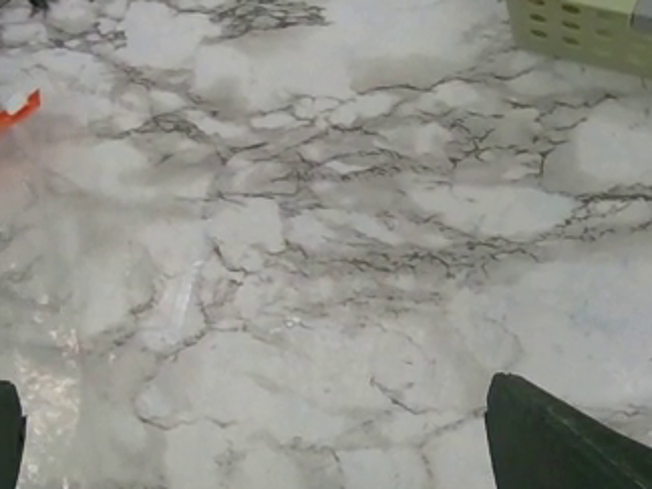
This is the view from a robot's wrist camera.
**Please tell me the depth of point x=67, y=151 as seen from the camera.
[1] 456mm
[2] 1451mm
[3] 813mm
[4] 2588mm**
[1]

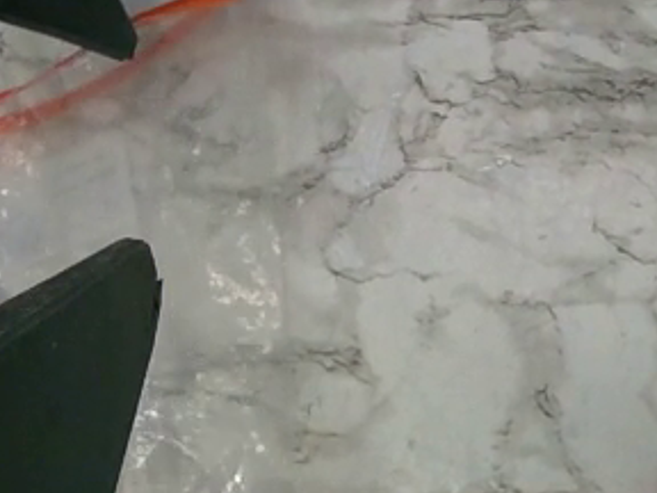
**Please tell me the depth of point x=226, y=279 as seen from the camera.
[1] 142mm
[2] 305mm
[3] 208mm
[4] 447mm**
[4]

